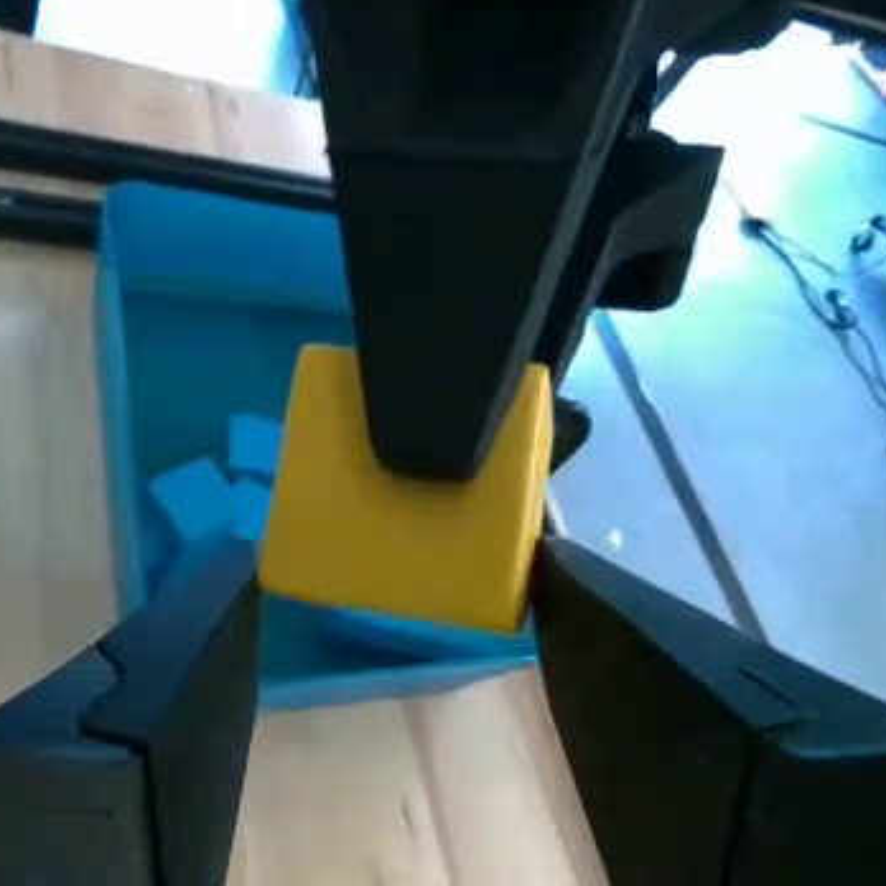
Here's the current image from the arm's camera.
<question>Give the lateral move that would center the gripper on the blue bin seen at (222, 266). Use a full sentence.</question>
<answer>In the left-right direction, the blue bin seen at (222, 266) is displaced from the claw by 69 millimetres to the left.</answer>
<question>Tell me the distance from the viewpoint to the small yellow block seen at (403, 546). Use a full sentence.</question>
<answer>The camera is separated from the small yellow block seen at (403, 546) by 96 millimetres.</answer>
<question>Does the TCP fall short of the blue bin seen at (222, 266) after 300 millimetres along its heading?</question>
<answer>yes</answer>
